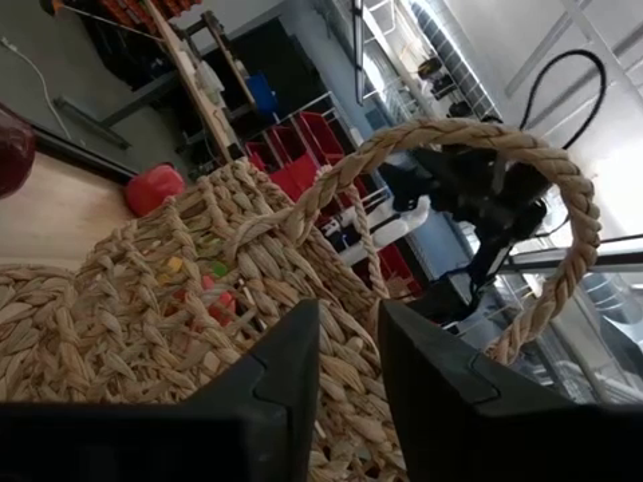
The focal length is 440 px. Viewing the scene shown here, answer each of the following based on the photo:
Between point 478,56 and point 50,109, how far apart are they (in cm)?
304.3

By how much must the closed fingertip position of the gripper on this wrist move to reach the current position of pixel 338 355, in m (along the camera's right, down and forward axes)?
(-0.001, 0.028, 0.073)

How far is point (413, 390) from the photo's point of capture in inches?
3.19

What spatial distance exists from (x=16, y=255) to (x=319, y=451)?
0.974 feet

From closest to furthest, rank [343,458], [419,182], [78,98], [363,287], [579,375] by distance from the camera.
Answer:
[343,458] → [363,287] → [419,182] → [78,98] → [579,375]

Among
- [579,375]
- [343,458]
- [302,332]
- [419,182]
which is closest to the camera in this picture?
[302,332]

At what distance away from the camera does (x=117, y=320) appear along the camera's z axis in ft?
0.655

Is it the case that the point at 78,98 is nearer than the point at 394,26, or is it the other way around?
the point at 78,98

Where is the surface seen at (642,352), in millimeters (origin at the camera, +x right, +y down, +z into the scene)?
(2282, 797, 3087)

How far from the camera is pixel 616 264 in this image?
6.774ft

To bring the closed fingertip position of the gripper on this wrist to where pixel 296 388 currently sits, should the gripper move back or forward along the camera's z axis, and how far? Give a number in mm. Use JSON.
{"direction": "back", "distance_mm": 46}

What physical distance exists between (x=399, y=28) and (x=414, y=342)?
4562 mm

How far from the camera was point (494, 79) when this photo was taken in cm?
340.1

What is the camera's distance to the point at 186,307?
0.617 feet

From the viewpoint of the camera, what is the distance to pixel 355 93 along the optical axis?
4.383 meters

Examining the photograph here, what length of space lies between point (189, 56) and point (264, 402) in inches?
105.27

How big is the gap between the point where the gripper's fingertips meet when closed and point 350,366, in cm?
7.9

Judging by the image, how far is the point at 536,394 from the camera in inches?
2.46

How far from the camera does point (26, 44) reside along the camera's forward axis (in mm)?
2124

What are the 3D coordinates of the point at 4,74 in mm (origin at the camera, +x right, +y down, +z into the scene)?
(-1342, -706, 1799)

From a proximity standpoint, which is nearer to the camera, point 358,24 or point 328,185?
point 328,185

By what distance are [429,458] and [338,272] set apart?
13.89 inches

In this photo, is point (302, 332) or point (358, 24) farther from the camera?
point (358, 24)

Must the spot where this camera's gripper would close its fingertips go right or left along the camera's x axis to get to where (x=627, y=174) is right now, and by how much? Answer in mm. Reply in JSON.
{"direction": "right", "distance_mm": 1871}

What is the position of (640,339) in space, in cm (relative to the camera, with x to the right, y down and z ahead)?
(228.9, 70.7, 311.1)

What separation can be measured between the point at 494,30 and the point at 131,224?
11.752 feet

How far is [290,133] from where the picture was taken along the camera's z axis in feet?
11.598
